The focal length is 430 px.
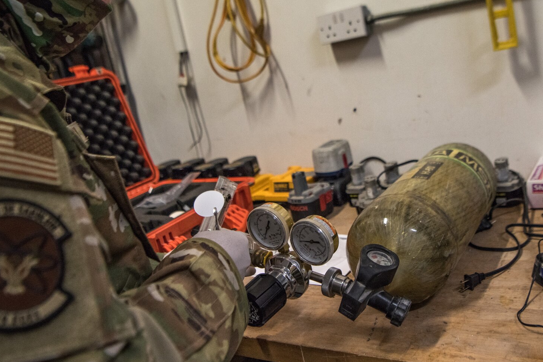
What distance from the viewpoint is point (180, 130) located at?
1813 millimetres

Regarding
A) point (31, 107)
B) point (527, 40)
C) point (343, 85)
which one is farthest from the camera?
point (343, 85)

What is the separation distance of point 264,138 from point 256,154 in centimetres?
8

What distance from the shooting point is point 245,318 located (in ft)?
2.11

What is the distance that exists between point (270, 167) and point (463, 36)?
0.82m

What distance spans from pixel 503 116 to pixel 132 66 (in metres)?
1.43

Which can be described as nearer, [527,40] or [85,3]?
[85,3]

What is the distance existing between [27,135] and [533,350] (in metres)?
0.70

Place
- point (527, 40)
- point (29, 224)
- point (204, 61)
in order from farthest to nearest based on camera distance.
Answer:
point (204, 61), point (527, 40), point (29, 224)

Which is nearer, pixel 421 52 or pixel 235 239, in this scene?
pixel 235 239

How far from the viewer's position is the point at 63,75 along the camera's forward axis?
68.6 inches

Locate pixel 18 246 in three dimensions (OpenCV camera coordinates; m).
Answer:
(-0.24, 0.06, 0.43)

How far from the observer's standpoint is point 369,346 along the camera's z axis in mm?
679

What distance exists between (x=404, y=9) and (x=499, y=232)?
678 millimetres

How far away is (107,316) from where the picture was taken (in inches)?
18.4

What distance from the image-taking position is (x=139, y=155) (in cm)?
148

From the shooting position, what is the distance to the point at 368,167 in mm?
1446

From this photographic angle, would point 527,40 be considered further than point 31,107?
Yes

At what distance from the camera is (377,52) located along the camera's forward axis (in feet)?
4.24

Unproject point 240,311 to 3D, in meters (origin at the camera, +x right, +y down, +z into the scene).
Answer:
(-0.04, 0.19, 0.63)

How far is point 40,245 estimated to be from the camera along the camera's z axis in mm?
442

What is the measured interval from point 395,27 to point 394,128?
1.02 ft

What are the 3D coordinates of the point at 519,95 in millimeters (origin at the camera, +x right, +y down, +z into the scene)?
(695, -238, 1136)
